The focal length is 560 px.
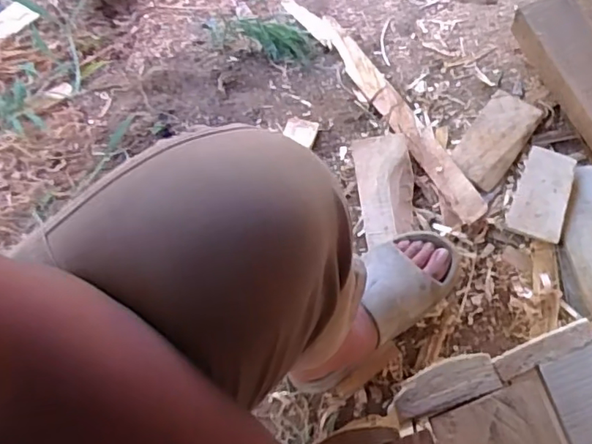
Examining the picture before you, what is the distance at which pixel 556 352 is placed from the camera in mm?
427

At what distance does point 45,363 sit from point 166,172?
122 millimetres

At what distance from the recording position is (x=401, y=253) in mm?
785

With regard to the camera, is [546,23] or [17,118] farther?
[17,118]

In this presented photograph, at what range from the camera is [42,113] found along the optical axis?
1052 millimetres

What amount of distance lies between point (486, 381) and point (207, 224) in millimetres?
254

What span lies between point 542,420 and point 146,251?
1.030 feet

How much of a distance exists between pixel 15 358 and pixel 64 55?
3.176ft

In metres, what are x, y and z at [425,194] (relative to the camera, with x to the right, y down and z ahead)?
(0.212, -0.045, 0.888)

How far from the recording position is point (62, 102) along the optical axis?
3.502 ft

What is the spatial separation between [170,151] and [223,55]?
0.81 metres

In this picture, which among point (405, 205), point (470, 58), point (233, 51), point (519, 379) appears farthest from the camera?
point (233, 51)

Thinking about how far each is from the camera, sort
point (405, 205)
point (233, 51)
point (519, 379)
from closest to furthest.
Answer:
point (519, 379)
point (405, 205)
point (233, 51)

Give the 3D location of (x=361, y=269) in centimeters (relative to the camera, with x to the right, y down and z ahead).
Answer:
(7.9, 5.5, 65.3)

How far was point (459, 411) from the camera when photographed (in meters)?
0.43

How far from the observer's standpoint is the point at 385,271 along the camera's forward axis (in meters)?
0.76

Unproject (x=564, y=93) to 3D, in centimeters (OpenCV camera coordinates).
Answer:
(44.2, -21.1, 85.0)

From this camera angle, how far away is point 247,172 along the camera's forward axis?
351 mm

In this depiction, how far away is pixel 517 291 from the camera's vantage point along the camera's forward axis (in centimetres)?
80.9

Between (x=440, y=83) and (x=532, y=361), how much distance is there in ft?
2.21

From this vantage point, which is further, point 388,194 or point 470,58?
point 470,58

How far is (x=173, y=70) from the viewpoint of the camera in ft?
3.63

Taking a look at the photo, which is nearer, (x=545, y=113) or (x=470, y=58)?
(x=545, y=113)
